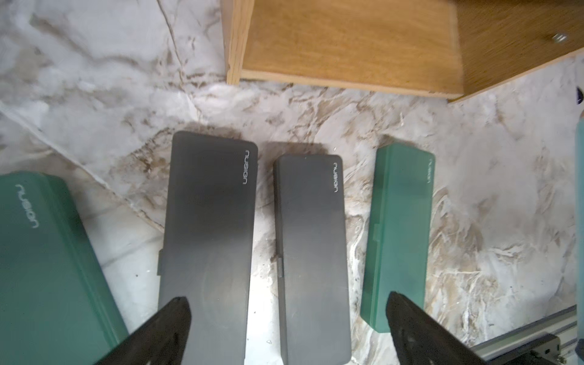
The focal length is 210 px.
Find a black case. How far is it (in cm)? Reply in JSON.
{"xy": [311, 241], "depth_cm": 19.4}
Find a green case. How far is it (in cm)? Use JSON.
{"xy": [396, 259], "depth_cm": 22.7}
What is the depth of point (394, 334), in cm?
8.7
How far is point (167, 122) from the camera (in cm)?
18.0
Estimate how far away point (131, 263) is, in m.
0.170
